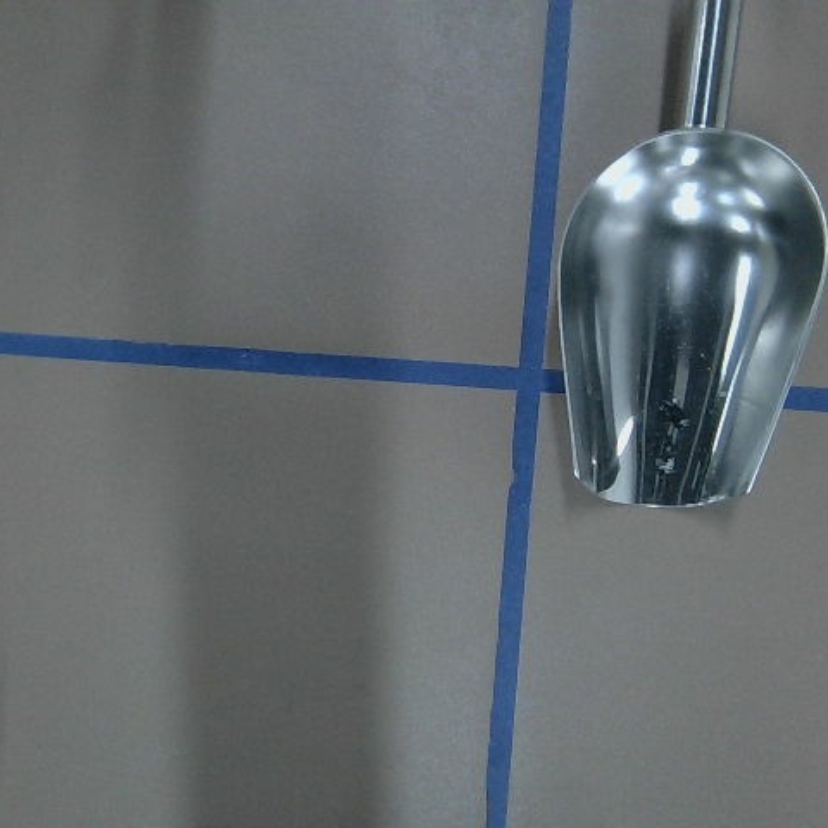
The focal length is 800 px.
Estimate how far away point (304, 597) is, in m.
0.345
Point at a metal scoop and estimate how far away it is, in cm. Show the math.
Position in the image: (696, 242)
Endpoints: (563, 252), (827, 252)
Span in the image = 827 - 563 = 264 px
Real span ≈ 9.3 cm
Depth = focal length × real span / span in the image = 800 × 9.3 / 264 = 28.2 cm
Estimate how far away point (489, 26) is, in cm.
33.2
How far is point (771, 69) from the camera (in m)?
0.324
